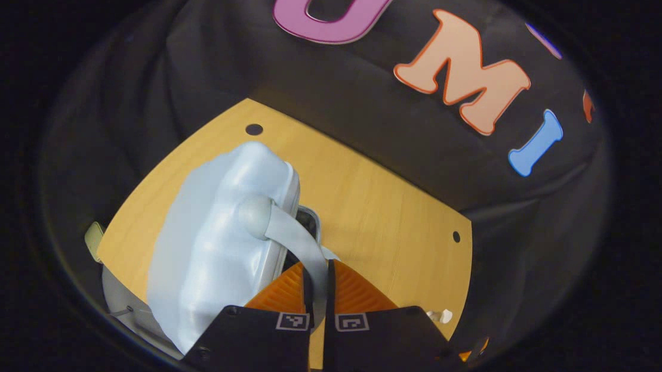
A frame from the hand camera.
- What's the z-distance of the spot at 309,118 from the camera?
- Its depth is about 23.3 in.
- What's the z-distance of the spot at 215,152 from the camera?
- Its depth is about 17.5 in.
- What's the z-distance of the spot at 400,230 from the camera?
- Its depth is about 21.0 in.
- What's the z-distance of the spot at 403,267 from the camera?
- Its depth is about 18.1 in.
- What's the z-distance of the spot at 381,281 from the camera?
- Its depth is about 16.2 in.
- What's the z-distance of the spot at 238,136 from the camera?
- Its depth is about 19.8 in.
